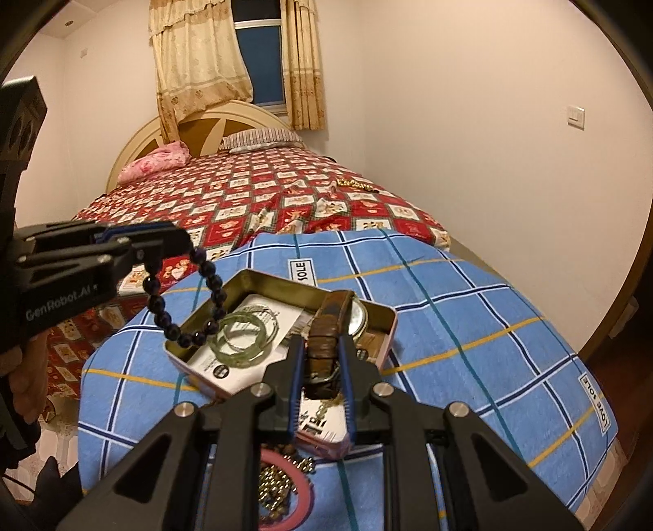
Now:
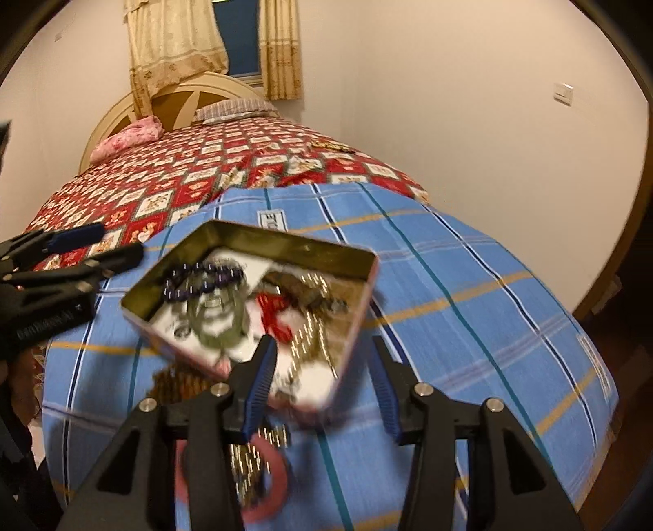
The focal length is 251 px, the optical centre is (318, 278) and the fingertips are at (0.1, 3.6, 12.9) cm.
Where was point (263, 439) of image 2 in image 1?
[291, 464]
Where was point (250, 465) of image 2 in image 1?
[281, 490]
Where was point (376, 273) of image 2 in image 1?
[394, 329]
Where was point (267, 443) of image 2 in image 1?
[294, 468]
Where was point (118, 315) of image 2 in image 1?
[158, 351]
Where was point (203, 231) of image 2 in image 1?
[238, 278]
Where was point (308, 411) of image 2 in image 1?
[331, 443]
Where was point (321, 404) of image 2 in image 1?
[343, 437]
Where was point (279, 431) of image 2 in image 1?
[306, 461]
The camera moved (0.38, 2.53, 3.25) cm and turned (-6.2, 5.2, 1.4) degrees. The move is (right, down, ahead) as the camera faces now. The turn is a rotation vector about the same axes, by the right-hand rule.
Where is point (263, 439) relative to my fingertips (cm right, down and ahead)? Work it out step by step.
In image 1: (291, 464)
Lens distortion: too large to triangulate
Depth ≈ 12.6 cm
Right of the camera ≈ -3.3 cm
Down from the camera ≈ 9.7 cm
From the fingertips = (right, down, depth) - fingertips = (-3.3, 9.7, 12.6) - (0.1, 3.6, 12.9) = (-3.4, 6.1, -0.3) cm
If I closed now, would that point be between the fingertips? no
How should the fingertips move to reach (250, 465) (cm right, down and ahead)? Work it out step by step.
In image 1: (281, 490)
Lens distortion: too large to triangulate
Depth ≈ 12.0 cm
Right of the camera ≈ -4.2 cm
Down from the camera ≈ 11.7 cm
From the fingertips = (right, down, depth) - fingertips = (-4.2, 11.7, 12.0) - (0.1, 3.6, 12.9) = (-4.3, 8.1, -0.9) cm
If I closed now, would that point be between the fingertips? no
